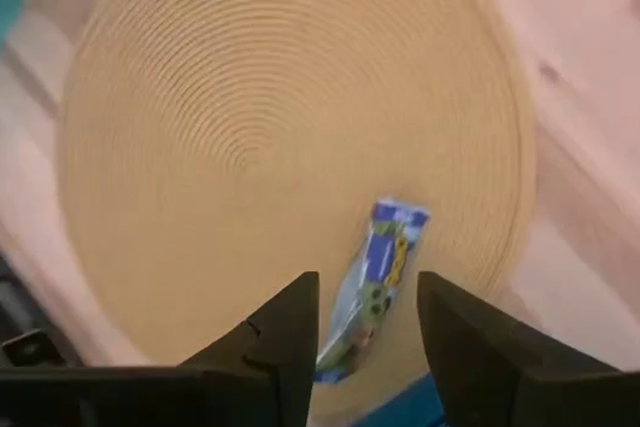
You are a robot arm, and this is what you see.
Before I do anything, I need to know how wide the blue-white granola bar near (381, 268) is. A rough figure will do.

Something like 4 cm.

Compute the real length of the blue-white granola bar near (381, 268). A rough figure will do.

close to 13 cm

